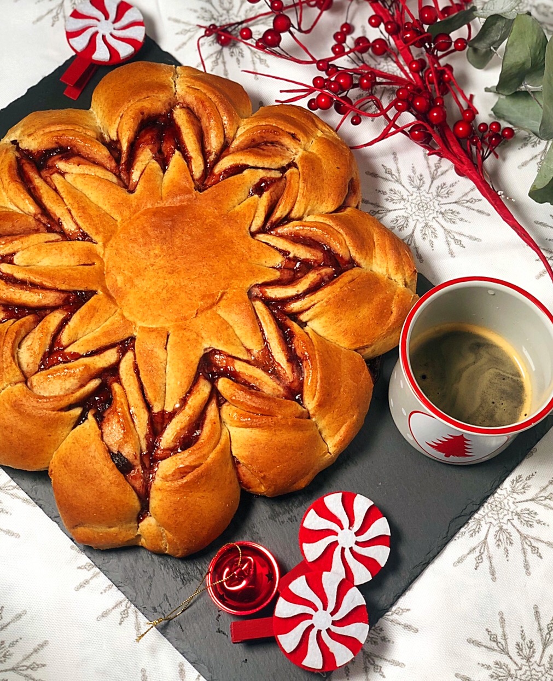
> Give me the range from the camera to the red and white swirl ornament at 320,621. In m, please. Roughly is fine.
0.49m
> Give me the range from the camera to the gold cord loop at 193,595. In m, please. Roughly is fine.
0.51m
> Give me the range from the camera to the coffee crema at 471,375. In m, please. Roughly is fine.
0.52m
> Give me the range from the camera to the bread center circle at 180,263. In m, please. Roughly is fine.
0.49m
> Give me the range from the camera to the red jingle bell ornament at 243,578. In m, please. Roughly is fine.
0.51m
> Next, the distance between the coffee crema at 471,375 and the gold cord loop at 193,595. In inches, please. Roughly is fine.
6in
